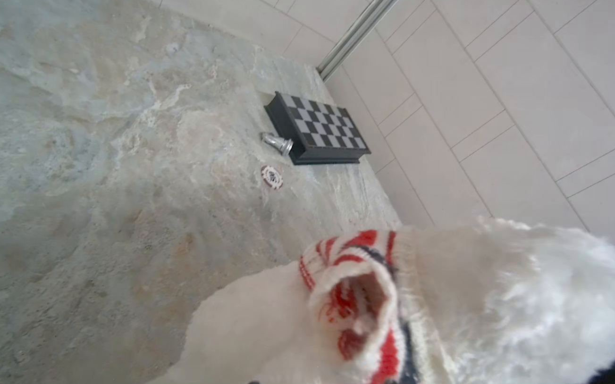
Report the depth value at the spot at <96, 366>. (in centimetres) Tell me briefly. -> The distance from the camera to the spot at <96, 366> is 24.4 centimetres.
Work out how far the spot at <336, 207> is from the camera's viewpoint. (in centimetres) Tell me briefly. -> The distance from the camera to the spot at <336, 207> is 59.5 centimetres.
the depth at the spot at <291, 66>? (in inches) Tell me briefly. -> In camera coordinates, the spot at <291, 66> has a depth of 30.8 inches.
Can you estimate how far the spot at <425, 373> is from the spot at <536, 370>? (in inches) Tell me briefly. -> Measured point to point, the spot at <536, 370> and the spot at <425, 373> are 1.7 inches apart.
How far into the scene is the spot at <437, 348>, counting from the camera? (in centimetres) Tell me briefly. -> Seen from the camera, the spot at <437, 348> lies at a depth of 12.8 centimetres.
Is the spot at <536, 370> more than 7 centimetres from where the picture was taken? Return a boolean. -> true
